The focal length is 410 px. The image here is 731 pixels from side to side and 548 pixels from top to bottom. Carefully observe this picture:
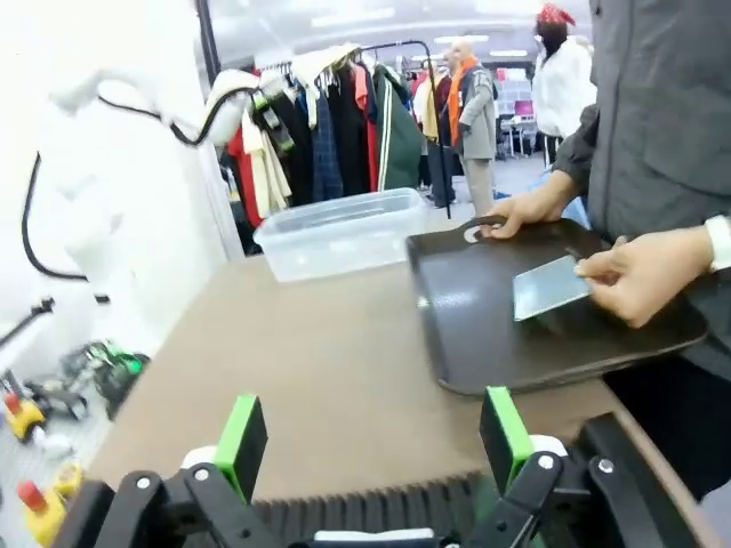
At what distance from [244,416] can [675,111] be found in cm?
44.3

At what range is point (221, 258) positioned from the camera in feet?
6.814

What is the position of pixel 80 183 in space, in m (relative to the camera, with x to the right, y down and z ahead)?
(-0.632, -0.221, 0.739)

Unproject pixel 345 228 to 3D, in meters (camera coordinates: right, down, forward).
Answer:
(-0.036, -0.095, 0.717)

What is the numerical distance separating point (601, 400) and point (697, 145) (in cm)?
27.0

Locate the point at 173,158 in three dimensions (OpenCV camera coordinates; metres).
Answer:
(-0.911, -0.589, 1.735)

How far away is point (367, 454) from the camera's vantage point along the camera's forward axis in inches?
14.12

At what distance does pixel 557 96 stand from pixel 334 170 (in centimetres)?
129.0

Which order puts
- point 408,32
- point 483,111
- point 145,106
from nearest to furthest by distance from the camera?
1. point 145,106
2. point 483,111
3. point 408,32

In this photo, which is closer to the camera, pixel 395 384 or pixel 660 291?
pixel 660 291

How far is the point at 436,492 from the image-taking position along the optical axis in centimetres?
28.3

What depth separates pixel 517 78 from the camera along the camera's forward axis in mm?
7650

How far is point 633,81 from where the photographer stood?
0.344 meters

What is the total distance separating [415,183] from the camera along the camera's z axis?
1.853m

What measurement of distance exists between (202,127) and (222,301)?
0.366 metres

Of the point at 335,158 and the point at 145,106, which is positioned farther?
the point at 335,158

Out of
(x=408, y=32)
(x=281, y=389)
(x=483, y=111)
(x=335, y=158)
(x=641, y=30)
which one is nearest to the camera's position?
(x=641, y=30)

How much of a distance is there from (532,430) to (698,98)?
35.6 cm

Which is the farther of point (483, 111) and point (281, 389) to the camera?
point (483, 111)

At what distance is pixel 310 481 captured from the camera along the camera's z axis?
1.111 feet

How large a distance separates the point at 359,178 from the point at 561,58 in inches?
50.69

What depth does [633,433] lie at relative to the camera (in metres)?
0.298

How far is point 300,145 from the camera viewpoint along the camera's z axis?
1884 millimetres
